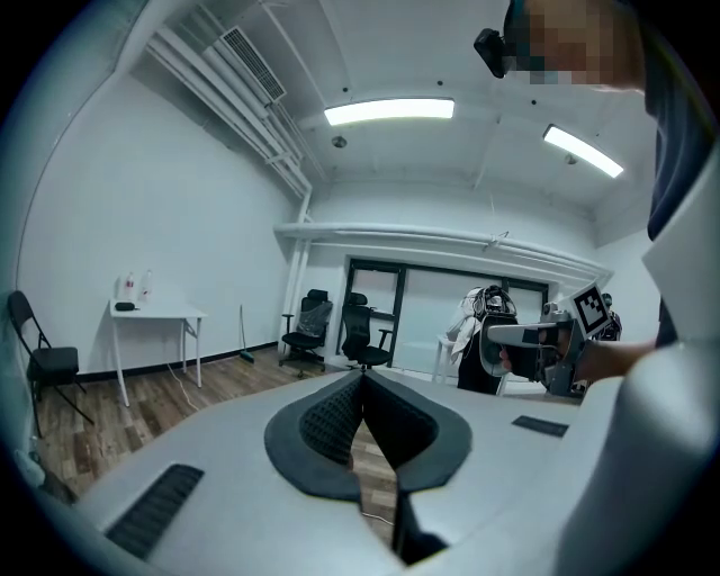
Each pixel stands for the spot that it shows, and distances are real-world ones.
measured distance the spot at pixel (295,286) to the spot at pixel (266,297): 0.54 meters.
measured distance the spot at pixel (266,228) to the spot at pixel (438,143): 2.88 meters.
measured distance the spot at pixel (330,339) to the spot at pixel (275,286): 1.34 meters.
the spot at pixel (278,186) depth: 2.46 meters.
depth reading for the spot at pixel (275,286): 2.82 meters.
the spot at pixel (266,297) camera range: 2.64 meters.
